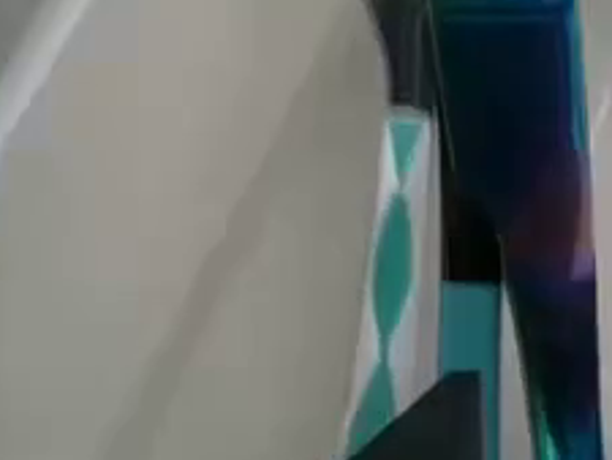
Distance of the iridescent teal utensil near (529, 167) from the lens?
113mm
Give the 3D distance separating the iridescent teal utensil near (529, 167) and pixel (553, 450).
38mm
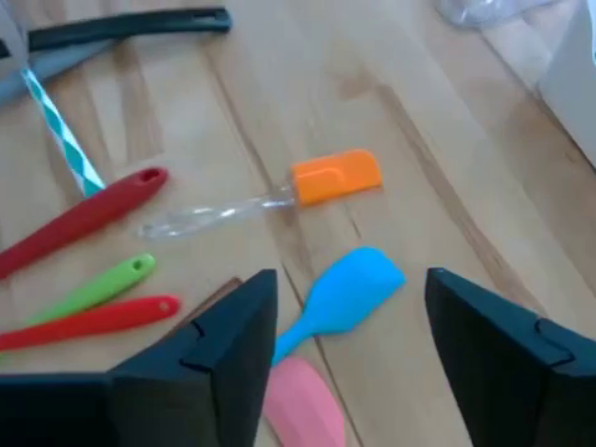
Distance of pixel (498, 36) from the lens?
319mm
Give the 3D distance separating pixel (498, 36) and the blue spatula near (340, 294).
248mm
